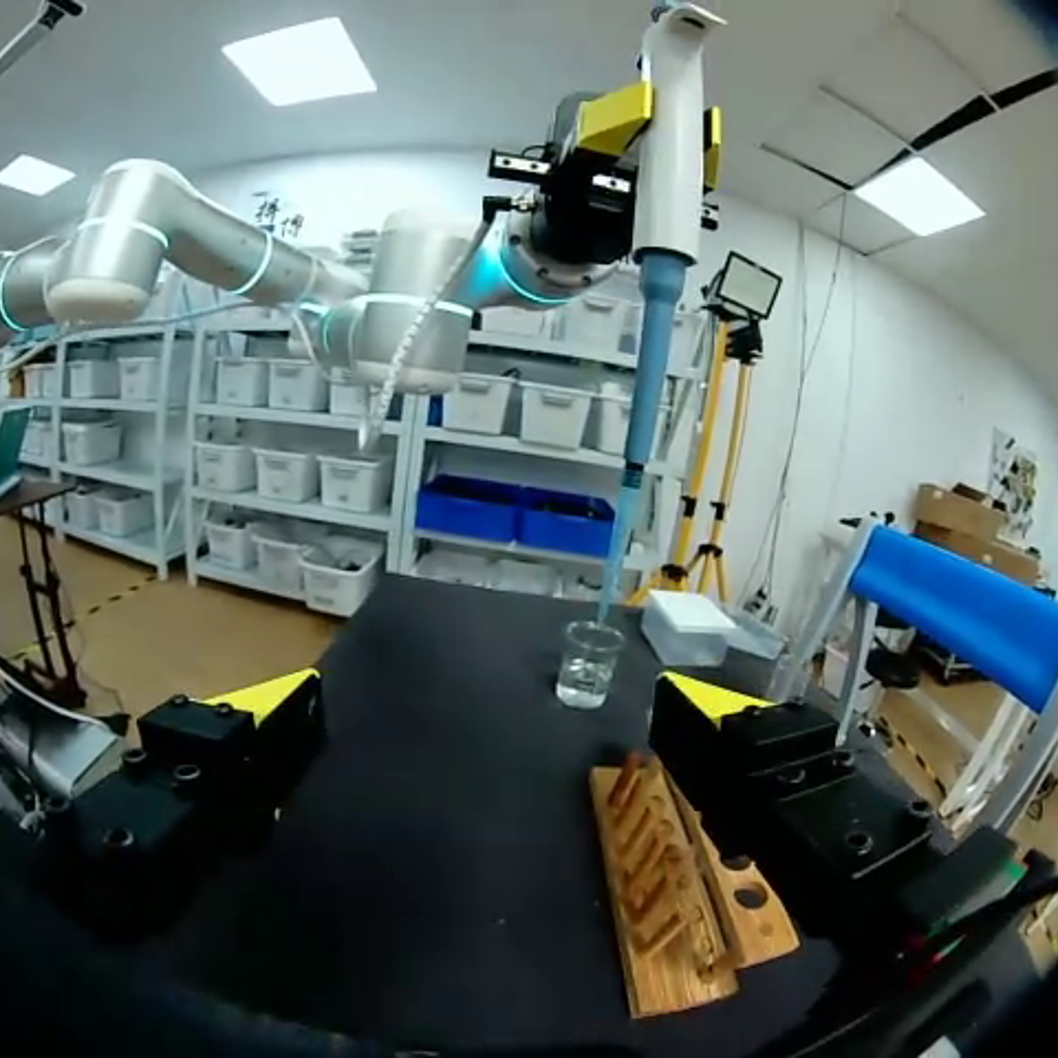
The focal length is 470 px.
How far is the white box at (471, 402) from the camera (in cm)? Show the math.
True size ≈ 24.5 cm
Edge pixels: (443, 399), (505, 406)
Size in the image = √((505 - 443)² + (406 - 399)²) = 62 px
Distance = focal length · true size / size in the image = 470 · 24.5 / 62 = 185.7 cm
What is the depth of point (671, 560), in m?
1.859
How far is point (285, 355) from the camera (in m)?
2.312
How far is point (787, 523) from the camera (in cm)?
239.6
